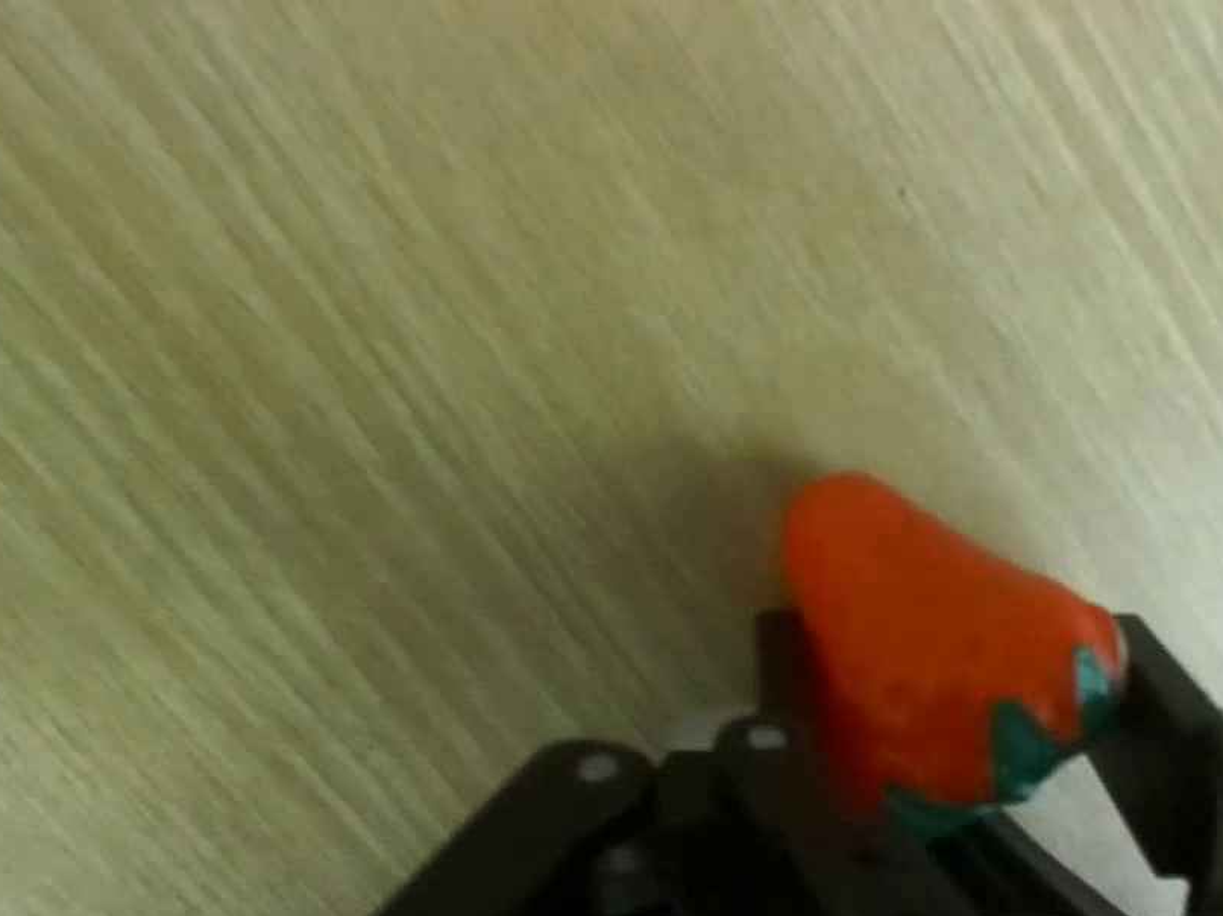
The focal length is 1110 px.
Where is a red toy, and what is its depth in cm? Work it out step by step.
Position in the image: (947, 630)
Edge pixels: (787, 597), (1069, 756)
Apparent size = sqrt((1069 - 787)**2 + (756 - 597)**2) = 324 px
True size ~ 4.3 cm
Distance = focal length * true size / apparent size = 1110 * 4.3 / 324 = 14.7 cm
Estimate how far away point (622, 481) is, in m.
0.160
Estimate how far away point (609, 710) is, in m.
0.168
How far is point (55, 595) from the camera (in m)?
0.148
